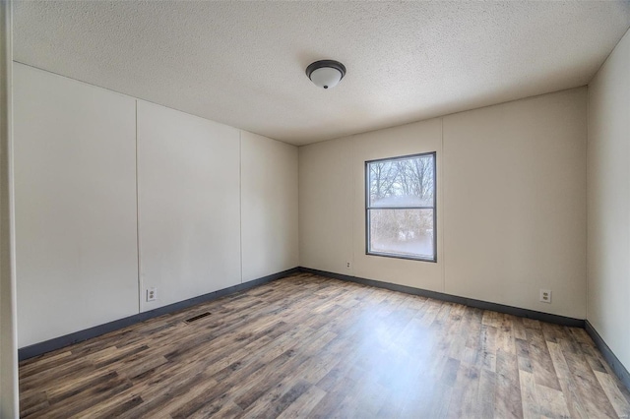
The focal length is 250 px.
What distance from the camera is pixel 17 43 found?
1938 mm

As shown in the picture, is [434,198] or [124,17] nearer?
[124,17]

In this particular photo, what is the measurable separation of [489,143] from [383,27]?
7.38 feet

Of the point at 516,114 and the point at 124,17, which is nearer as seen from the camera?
the point at 124,17

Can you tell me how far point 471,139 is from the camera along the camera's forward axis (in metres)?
3.30

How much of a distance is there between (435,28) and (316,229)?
363 cm

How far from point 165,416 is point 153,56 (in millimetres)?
2664

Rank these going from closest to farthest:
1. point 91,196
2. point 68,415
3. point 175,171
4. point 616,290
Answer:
point 68,415 → point 616,290 → point 91,196 → point 175,171

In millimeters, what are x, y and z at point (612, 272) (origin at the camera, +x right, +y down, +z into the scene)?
(2478, 528, 2098)

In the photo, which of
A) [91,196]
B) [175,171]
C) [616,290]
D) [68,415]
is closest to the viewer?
[68,415]

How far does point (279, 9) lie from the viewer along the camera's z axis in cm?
163

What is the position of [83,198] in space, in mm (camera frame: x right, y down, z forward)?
(-2297, -112, 2498)

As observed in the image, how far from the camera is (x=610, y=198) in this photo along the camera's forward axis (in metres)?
2.13

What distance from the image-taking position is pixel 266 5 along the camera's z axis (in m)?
1.60

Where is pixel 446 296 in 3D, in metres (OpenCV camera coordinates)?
(1.81, 1.20, 3.47)

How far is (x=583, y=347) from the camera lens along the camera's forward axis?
2301 millimetres

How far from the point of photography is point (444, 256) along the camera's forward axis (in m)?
3.51

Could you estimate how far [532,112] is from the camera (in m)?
2.91

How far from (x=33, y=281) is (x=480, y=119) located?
198 inches

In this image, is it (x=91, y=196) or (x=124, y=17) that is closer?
(x=124, y=17)

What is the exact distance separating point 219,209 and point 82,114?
179 cm

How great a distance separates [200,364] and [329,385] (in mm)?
1091

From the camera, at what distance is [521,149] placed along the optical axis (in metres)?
2.97
